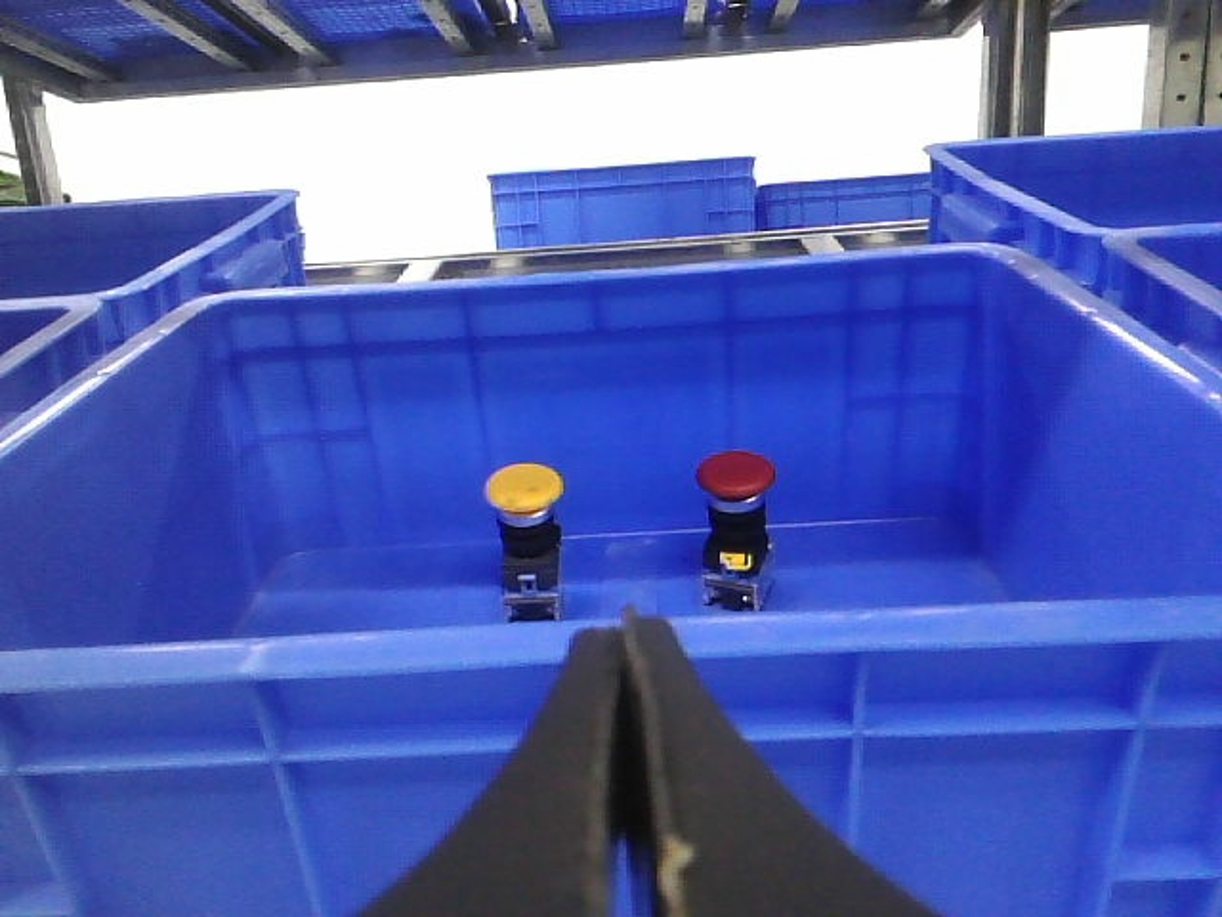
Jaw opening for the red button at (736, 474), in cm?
3.8 cm

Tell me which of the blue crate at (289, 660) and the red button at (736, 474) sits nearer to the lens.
the blue crate

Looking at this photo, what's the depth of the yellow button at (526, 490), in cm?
46.5 cm

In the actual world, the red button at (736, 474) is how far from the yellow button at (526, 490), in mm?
104 mm

